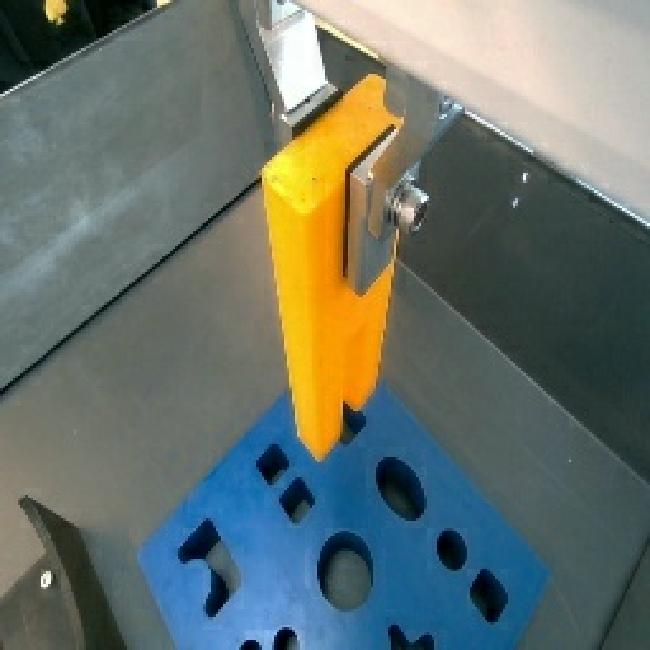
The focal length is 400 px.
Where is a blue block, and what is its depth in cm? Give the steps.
Pixel: (242, 559)
Endpoints: (168, 517), (501, 517)
Size in pixels = 501 − 168 = 333 px
Real size ≈ 26.9 cm
Depth = focal length × real size / size in pixels = 400 × 26.9 / 333 = 32.3 cm
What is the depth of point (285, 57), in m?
0.117
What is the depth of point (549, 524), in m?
0.352
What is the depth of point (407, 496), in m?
0.363
